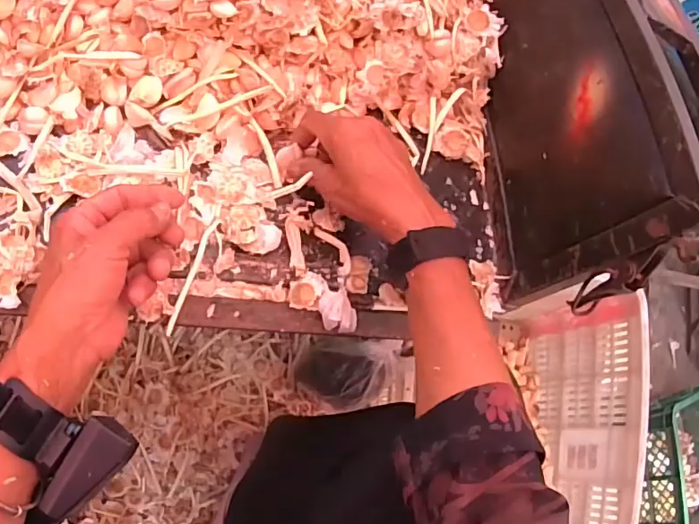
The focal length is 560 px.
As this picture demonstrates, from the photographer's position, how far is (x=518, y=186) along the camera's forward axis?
49.2 cm

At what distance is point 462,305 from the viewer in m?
0.358

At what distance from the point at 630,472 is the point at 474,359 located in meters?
0.478

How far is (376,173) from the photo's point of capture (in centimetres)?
38.0

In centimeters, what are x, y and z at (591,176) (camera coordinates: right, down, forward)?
(18.8, -7.0, 39.6)

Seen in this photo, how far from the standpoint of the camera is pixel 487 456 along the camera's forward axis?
0.310 m

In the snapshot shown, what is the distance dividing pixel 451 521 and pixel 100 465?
0.209 m

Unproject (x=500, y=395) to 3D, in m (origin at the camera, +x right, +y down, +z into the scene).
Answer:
(0.097, 0.080, 0.334)

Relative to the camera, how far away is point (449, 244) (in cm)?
37.6

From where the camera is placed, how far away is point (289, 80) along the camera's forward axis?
0.453m

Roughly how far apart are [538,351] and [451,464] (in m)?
0.635

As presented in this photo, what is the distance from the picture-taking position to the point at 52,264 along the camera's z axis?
28.3cm

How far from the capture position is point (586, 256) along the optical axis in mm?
403

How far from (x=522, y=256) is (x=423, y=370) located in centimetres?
16.8

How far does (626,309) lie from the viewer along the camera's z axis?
732 millimetres

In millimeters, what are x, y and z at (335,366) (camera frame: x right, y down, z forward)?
(-16, 124, 658)

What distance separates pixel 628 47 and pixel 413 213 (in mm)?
219

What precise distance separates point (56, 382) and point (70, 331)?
1.20 inches
